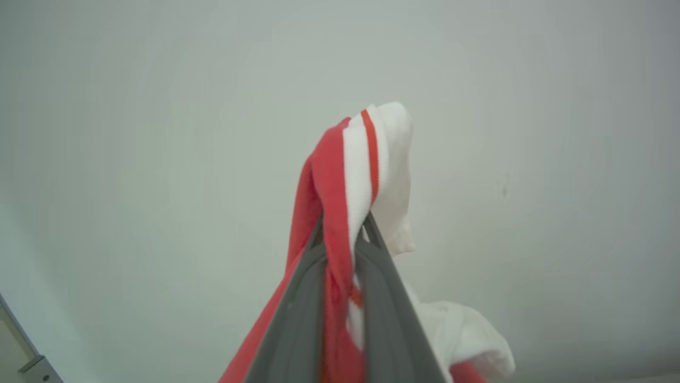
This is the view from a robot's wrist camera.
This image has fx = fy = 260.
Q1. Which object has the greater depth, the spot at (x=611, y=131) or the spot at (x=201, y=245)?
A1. The spot at (x=201, y=245).

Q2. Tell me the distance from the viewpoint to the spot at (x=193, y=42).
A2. 387 mm.

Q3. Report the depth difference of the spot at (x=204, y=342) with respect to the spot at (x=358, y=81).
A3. 152 mm.

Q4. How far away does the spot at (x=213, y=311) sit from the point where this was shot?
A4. 505 mm.

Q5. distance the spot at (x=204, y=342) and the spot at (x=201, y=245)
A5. 223 mm.

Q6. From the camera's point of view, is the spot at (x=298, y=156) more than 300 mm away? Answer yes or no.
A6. Yes.

